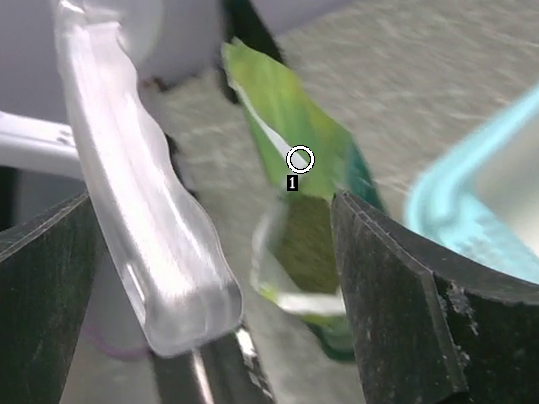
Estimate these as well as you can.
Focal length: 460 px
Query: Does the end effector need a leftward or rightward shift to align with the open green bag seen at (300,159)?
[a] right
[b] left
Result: a
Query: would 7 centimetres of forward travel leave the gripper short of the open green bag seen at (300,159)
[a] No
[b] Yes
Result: b
